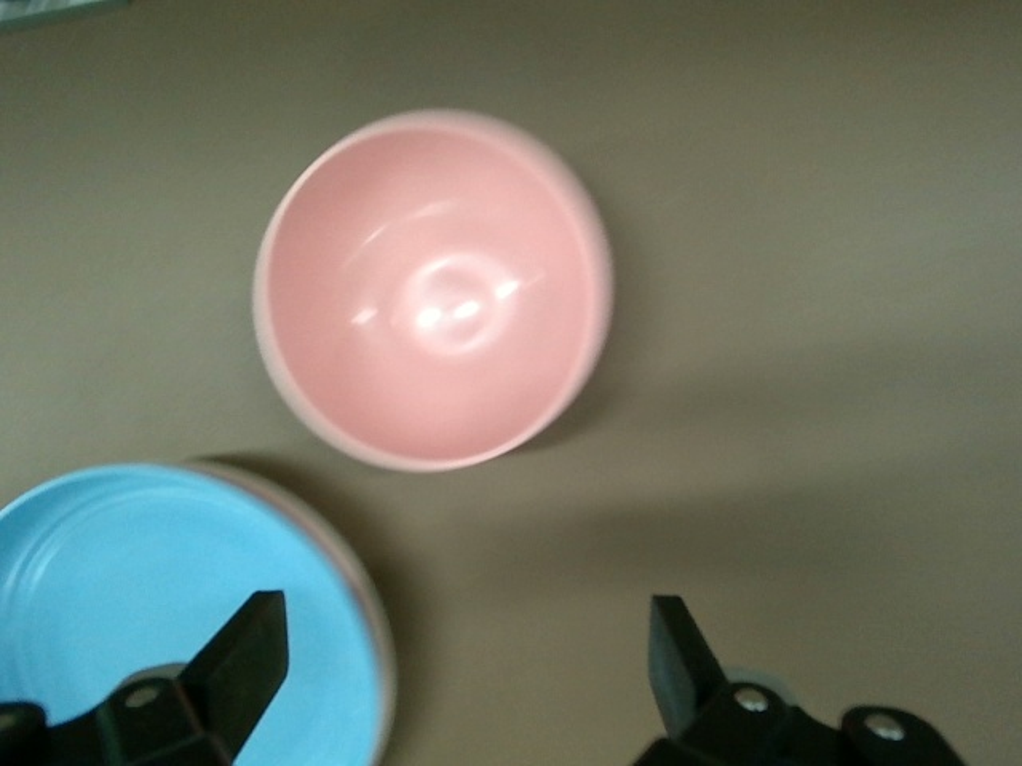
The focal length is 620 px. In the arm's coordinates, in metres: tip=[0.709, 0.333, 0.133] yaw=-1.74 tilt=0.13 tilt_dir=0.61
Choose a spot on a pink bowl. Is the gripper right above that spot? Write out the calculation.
Pink bowl: pixel (430, 291)
Where the gripper would land: (516, 503)
Gap right in the image ≈ -0.036 m
Gap up in the image ≈ 0.100 m
Image right, in the arm's axes = (cos(yaw), sin(yaw)) = (cos(-1.74), sin(-1.74)) = (-0.168, -0.986)
Image up, in the arm's axes = (-sin(yaw), cos(yaw)) = (0.986, -0.168)
Move = gap right × image right + gap up × image up = -0.036 × (-0.168, -0.986) + 0.100 × (0.986, -0.168) = (0.105, 0.019) m
Goal = tip + move = (0.709, 0.333) + (0.105, 0.019) = (0.814, 0.352) m
Distance to move = √(0.105² + 0.019²) = 0.107 m
Lined up (within 0.02 m)? 0.107 ≥ 0.02, so no
